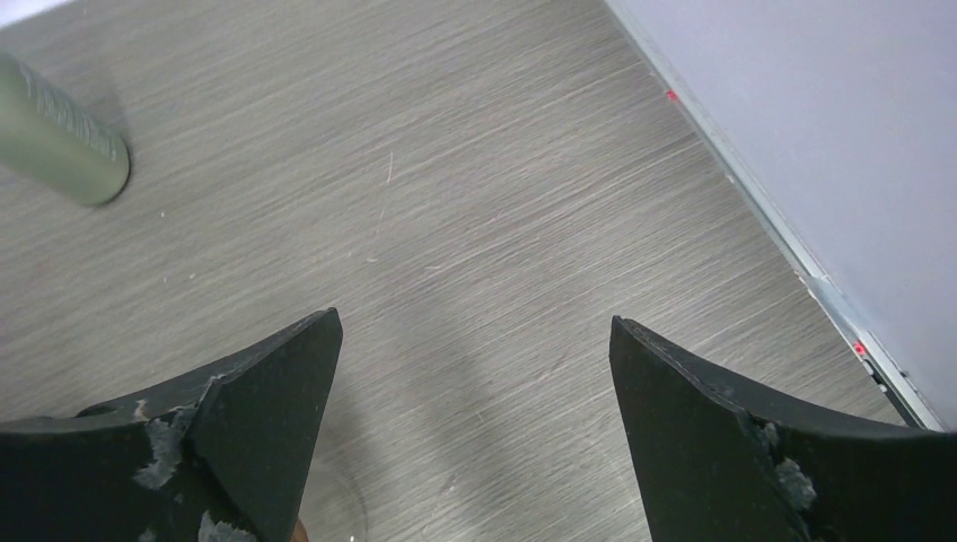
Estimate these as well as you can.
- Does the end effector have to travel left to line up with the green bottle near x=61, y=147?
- yep
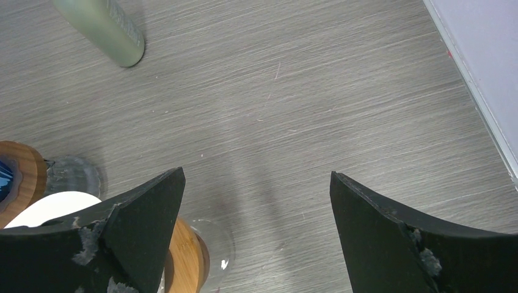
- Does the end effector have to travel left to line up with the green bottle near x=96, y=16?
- yep
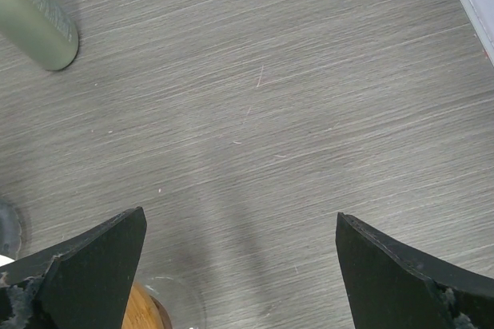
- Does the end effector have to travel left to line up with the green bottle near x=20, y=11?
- yep
